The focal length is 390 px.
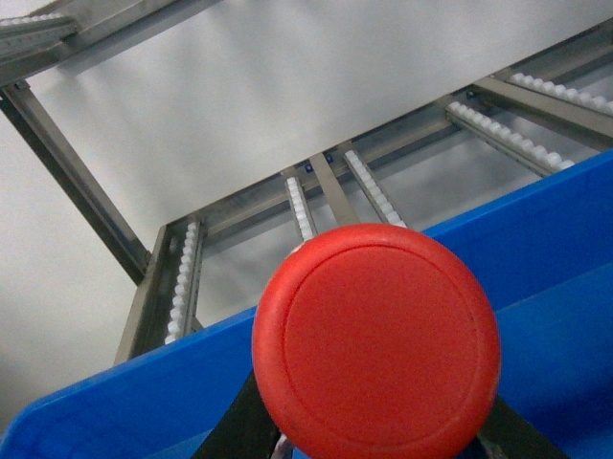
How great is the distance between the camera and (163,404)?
1.491ft

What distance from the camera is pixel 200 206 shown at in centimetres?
104.7

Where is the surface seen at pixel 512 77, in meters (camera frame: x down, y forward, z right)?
(-0.414, 0.975, 0.514)

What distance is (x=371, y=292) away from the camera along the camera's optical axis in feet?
0.196

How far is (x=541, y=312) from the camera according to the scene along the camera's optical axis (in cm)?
44.9

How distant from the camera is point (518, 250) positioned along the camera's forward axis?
41.9 centimetres

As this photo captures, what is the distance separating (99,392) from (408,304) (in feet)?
1.534

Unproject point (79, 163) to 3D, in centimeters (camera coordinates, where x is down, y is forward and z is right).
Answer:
(-16.3, 82.9, -50.1)

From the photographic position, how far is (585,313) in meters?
0.430

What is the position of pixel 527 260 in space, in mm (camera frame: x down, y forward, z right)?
(24, 432, 243)

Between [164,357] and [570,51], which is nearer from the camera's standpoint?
[164,357]

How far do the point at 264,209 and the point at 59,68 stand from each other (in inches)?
22.28

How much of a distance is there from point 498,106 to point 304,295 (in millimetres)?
1019

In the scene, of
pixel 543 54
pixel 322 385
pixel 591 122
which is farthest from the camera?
pixel 543 54

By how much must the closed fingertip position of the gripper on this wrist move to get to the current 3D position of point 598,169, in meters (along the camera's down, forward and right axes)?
(-0.092, 0.279, 0.276)

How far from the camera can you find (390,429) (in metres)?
0.062

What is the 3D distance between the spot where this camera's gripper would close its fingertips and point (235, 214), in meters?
0.991

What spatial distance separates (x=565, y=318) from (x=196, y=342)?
1.348 ft

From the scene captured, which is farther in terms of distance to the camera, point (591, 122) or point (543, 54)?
point (543, 54)

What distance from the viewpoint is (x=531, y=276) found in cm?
44.8

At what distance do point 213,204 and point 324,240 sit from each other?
102.3cm

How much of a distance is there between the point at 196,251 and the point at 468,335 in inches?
37.23

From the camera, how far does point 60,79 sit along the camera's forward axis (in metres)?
0.879

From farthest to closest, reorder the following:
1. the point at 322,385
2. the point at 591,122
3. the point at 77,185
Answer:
1. the point at 77,185
2. the point at 591,122
3. the point at 322,385

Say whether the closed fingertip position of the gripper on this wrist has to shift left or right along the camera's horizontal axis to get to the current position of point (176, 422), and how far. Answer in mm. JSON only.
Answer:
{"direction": "left", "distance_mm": 175}

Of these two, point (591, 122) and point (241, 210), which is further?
point (241, 210)

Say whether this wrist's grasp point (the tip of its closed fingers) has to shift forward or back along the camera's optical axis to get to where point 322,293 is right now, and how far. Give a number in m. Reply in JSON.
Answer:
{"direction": "back", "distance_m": 0.040}
